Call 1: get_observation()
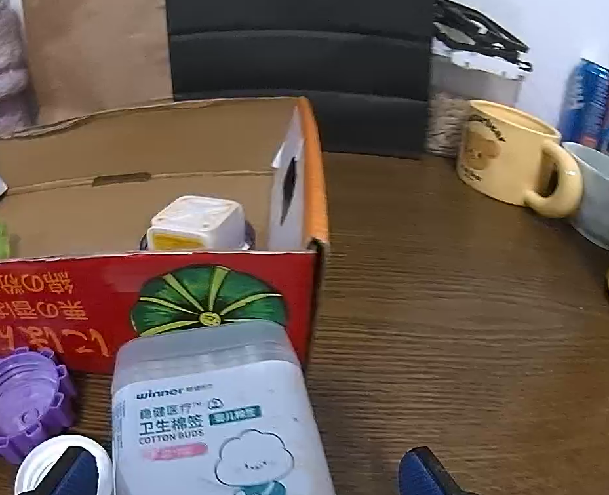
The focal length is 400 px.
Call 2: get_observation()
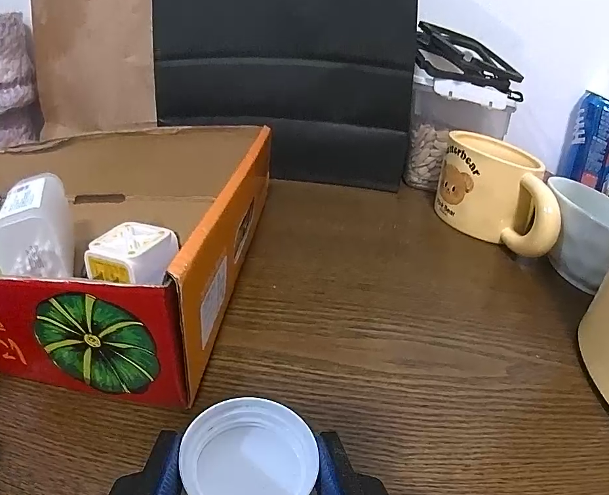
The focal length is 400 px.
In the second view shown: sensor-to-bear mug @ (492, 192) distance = 31.3 centimetres.
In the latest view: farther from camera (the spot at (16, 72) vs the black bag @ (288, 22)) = The spot at (16, 72).
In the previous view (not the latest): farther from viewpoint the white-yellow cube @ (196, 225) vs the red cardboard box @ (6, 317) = The white-yellow cube.
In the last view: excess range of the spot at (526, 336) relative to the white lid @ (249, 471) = 13.1 centimetres.
